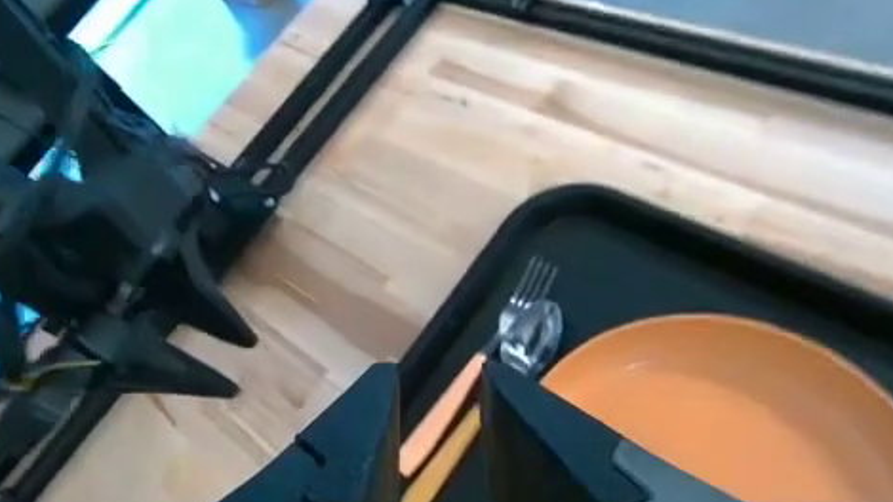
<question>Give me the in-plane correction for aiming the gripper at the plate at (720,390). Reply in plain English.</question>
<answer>Move the gripper 218 millimeters right and 162 millimeters down.</answer>
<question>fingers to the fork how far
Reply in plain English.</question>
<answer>It's 421 millimeters.</answer>
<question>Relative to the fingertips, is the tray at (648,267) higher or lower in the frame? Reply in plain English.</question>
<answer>The tray at (648,267) is higher in the frame.</answer>
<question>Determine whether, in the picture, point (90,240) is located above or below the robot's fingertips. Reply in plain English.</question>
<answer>In the picture, point (90,240) is above the robot's fingertips.</answer>
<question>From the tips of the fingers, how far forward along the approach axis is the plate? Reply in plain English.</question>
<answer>Approximately 272 millimeters.</answer>
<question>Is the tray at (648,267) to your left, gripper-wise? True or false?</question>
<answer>False</answer>
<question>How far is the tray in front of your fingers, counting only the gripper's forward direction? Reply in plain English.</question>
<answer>It's 361 millimeters.</answer>
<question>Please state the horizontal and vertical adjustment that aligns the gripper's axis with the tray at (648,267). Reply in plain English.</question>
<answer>The sideways and vertical offset from the gripper's axis to the tray at (648,267) is 194 millimeters right and 104 millimeters down.</answer>
